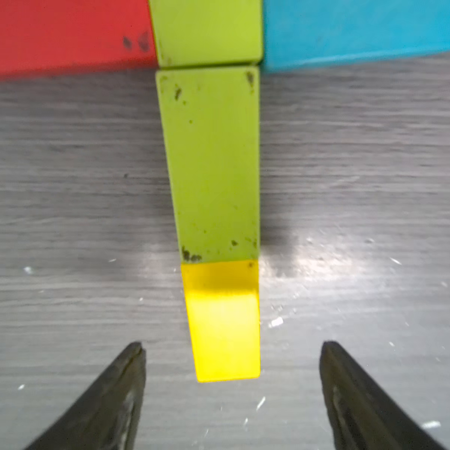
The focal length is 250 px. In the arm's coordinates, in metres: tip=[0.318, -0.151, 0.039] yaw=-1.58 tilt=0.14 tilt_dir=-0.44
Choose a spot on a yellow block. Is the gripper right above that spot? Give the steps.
Yellow block: pixel (224, 323)
Spot straight below the gripper: (226, 336)
Offset right in the image ≈ -0.001 m
Offset up in the image ≈ 0.007 m
Image right, in the arm's axes = (cos(yaw), sin(yaw)) = (cos(-1.58), sin(-1.58)) = (-0.009, -1.000)
Image up, in the arm's axes = (-sin(yaw), cos(yaw)) = (1.000, -0.009)
Move = offset right × image right + offset up × image up = -0.001 × (-0.009, -1.000) + 0.007 × (1.000, -0.009) = (0.007, 0.001) m
New position = tip + move = (0.318, -0.151) + (0.007, 0.001) = (0.325, -0.150) m
Length of the move = √(0.007² + 0.001²) = 0.007 m
Lined up (within 0.02 m)? 0.007 < 0.02, so yes
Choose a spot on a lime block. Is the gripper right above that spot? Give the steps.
Lime block: pixel (212, 163)
Spot straight below the gripper: (226, 336)
Offset right in the image ≈ -0.005 m
Offset up in the image ≈ 0.068 m
Image right, in the arm's axes = (cos(yaw), sin(yaw)) = (cos(-1.58), sin(-1.58)) = (-0.009, -1.000)
Image up, in the arm's axes = (-sin(yaw), cos(yaw)) = (1.000, -0.009)
Move = offset right × image right + offset up × image up = -0.005 × (-0.009, -1.000) + 0.068 × (1.000, -0.009) = (0.068, 0.004) m
New position = tip + move = (0.318, -0.151) + (0.068, 0.004) = (0.386, -0.147) m
Length of the move = √(0.068² + 0.004²) = 0.068 m
Lined up (within 0.02 m)? 0.068 ≥ 0.02, so no
